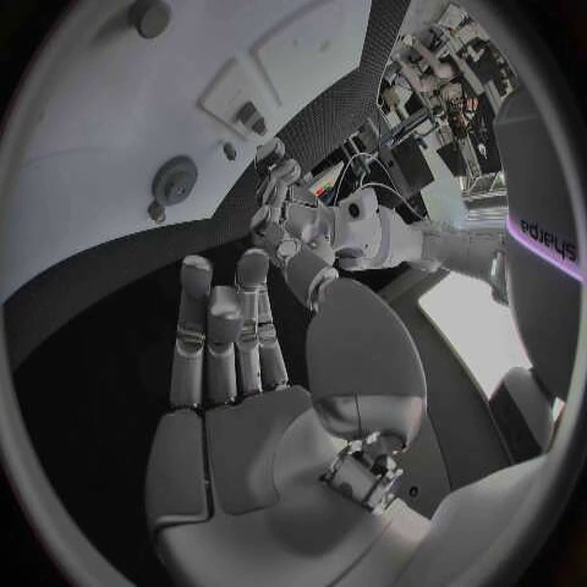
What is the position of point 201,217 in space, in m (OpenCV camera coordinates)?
(-0.177, -0.124, 0.293)

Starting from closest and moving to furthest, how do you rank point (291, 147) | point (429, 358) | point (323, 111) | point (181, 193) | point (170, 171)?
point (170, 171)
point (181, 193)
point (323, 111)
point (291, 147)
point (429, 358)

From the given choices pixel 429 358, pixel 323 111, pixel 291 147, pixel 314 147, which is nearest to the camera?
pixel 323 111

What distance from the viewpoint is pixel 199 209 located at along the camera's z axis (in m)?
0.269

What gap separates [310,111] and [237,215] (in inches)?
12.20

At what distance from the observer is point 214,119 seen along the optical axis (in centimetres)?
13.0

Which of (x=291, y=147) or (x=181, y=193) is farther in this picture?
(x=291, y=147)

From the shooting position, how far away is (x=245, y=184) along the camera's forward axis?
32.9cm

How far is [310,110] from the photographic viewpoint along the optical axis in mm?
229

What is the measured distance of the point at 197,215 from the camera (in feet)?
0.916

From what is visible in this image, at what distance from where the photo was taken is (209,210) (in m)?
0.304

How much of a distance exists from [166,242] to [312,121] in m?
0.350

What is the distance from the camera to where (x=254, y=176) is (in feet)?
1.091

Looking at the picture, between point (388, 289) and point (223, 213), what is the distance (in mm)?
2599

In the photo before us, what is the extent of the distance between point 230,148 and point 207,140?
3.1 cm

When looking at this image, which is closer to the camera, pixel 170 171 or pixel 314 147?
pixel 170 171

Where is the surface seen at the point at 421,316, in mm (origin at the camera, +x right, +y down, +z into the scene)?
(1562, 216, 1559)

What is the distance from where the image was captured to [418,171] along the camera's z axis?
0.725 metres

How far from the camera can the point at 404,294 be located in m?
1.990

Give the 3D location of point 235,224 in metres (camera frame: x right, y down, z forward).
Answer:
(-0.174, -0.182, 0.509)

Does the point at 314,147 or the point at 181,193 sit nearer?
the point at 181,193

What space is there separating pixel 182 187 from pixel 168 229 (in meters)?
0.105

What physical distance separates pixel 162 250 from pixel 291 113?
30.5cm
